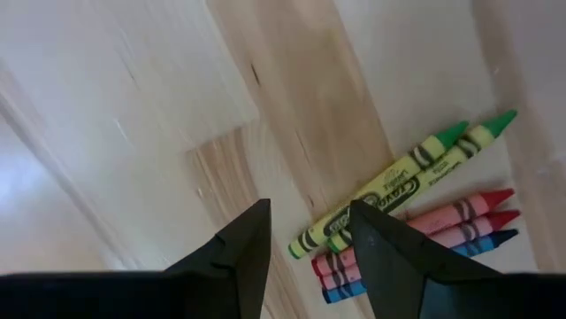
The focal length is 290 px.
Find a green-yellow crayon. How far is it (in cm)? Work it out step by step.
Pixel: (413, 163)
Edges: (291, 253), (468, 123)
Size in pixels = sqrt((468 - 291)**2 + (253 - 123)**2) = 220 px
True size ~ 9.3 cm
Depth = focal length * true size / size in pixels = 290 * 9.3 / 220 = 12.3 cm
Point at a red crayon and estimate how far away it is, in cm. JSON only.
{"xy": [462, 233], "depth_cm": 12.4}
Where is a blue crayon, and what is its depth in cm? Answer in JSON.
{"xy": [484, 244], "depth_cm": 12.3}
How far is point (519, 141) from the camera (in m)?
0.116
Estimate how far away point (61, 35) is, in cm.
11.2
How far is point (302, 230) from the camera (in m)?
0.135
